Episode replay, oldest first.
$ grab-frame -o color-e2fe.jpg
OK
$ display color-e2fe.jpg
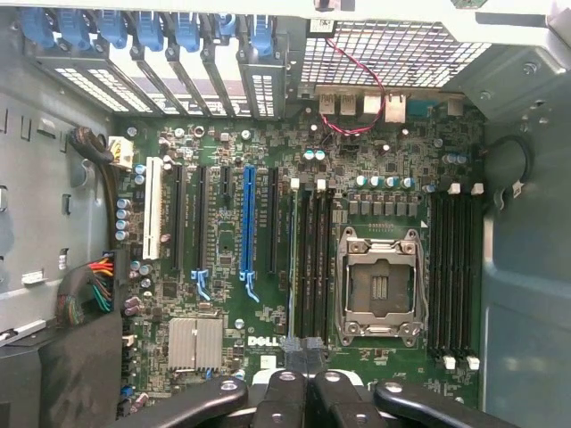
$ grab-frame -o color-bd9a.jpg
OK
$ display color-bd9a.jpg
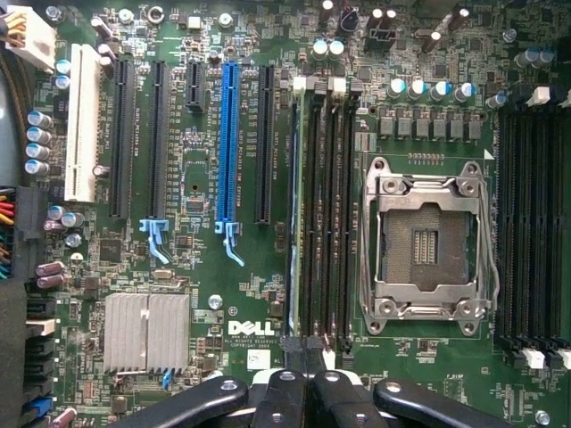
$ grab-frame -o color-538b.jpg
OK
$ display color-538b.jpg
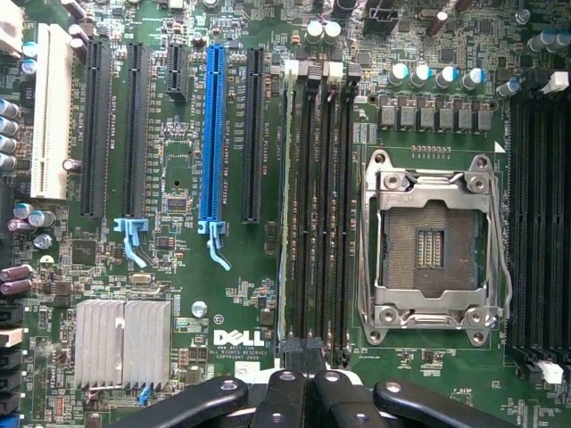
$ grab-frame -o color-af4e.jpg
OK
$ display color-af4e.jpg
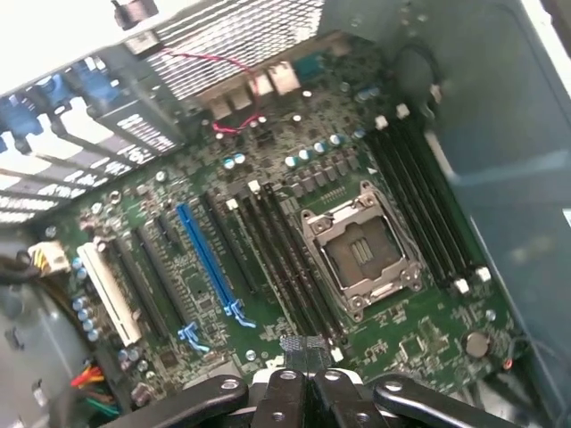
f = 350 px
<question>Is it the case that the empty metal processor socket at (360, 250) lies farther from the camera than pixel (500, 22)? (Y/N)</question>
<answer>Y</answer>
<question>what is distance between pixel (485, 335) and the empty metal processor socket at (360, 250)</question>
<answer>The straight-line distance between pixel (485, 335) and the empty metal processor socket at (360, 250) is 128 millimeters.</answer>
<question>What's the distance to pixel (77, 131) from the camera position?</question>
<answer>Pixel (77, 131) has a depth from the camera of 190 millimeters.</answer>
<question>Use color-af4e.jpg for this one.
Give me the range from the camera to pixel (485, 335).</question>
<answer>Pixel (485, 335) appears at a camera distance of 295 millimeters.</answer>
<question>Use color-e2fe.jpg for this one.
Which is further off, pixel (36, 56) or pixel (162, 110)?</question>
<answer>Depth comparison of pixel (36, 56) and pixel (162, 110): the farther is pixel (162, 110).</answer>
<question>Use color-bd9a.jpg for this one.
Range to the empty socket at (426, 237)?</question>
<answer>From the lens, the empty socket at (426, 237) is about 207 millimeters away.</answer>
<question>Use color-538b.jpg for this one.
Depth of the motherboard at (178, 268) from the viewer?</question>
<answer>The estimated depth of the motherboard at (178, 268) from the camera is 187 millimeters.</answer>
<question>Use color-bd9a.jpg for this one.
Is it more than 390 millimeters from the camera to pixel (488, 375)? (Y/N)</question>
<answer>N</answer>
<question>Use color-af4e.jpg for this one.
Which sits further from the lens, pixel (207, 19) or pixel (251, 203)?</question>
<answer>As for pixel (251, 203) and pixel (207, 19), the farther away is pixel (251, 203).</answer>
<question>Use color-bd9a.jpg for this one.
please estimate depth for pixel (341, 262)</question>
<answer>The range from the camera to pixel (341, 262) is 205 millimeters.</answer>
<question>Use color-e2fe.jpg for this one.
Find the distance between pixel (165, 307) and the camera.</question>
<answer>Seen from the camera, pixel (165, 307) lies at a depth of 309 millimeters.</answer>
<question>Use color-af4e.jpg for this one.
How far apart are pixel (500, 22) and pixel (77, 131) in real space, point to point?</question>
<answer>Straight-line distance, pixel (500, 22) to pixel (77, 131): 232 millimeters.</answer>
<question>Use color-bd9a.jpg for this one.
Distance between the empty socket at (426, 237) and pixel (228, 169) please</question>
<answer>The estimated distance from pixel (228, 169) to the empty socket at (426, 237) is 123 millimeters.</answer>
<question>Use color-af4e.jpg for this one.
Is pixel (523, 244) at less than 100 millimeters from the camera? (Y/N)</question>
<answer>N</answer>
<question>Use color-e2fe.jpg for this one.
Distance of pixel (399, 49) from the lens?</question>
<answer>The range from the camera to pixel (399, 49) is 221 millimeters.</answer>
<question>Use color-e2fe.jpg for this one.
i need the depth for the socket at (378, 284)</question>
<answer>The range from the camera to the socket at (378, 284) is 310 millimeters.</answer>
